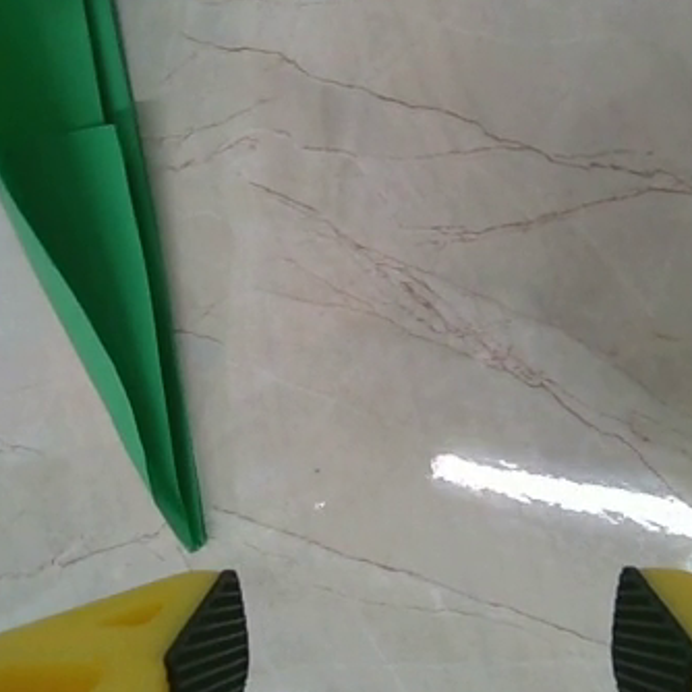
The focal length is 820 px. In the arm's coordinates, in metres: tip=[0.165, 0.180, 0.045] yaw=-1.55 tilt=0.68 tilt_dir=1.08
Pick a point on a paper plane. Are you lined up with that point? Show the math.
Paper plane: pixel (13, 75)
Where the gripper would land if it went straight down: (573, 500)
Gap right in the picture ≈ -0.121 m
Gap up in the picture ≈ 0.072 m
Picture right, in the arm's axes = (cos(yaw), sin(yaw)) = (cos(-1.55), sin(-1.55)) = (0.021, -1.000)
Picture up, in the arm's axes = (-sin(yaw), cos(yaw)) = (1.000, 0.021)
Move = gap right * picture right + gap up * picture up = -0.121 * (0.021, -1.000) + 0.072 * (1.000, 0.021) = (0.069, 0.123) m
New position = tip + move = (0.165, 0.180) + (0.069, 0.123) = (0.234, 0.303) m
Distance to move = sqrt(0.069^2 + 0.123^2) = 0.141 m
Lined up (within 0.02 m)? 0.141 >= 0.02, so no
